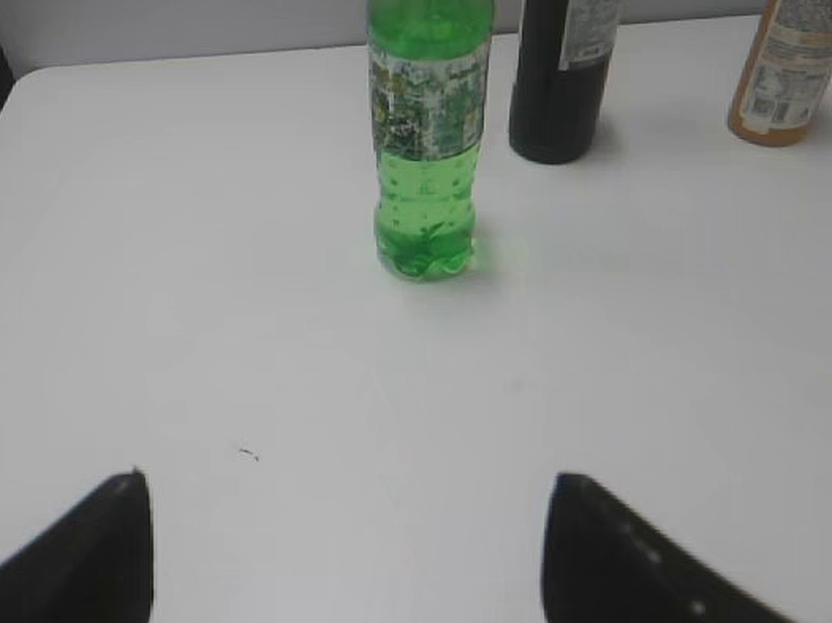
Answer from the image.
Distance of the wine bottle seen at (570, 3) from the lens, in cm? Tell me briefly.
45.7 centimetres.
Distance of the translucent green plastic bottle seen at (429, 15) from the lens, in cm? Tell me briefly.
35.4 centimetres.
Horizontally speaking, is the wine bottle seen at (570, 3) right of the tool tip?
Yep.
How much higher or lower than the tool line is the wine bottle seen at (570, 3), as seen by the wrist camera, in cm? Answer in a sentence.
Go 8.9 centimetres up.
how much to move the arm left or right and up or down so it lines up with the translucent green plastic bottle seen at (429, 15)
Answer in cm. Answer in a sentence.
I'd say 4.1 centimetres right and 8.1 centimetres up.
